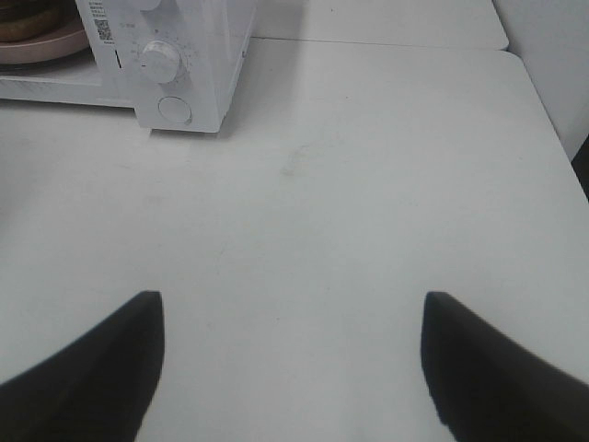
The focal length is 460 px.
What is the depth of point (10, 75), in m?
0.535
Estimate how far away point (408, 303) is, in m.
0.393
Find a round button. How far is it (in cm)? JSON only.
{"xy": [160, 59], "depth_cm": 44.1}
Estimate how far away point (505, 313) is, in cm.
38.8
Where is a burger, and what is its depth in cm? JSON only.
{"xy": [25, 18], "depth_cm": 55.5}
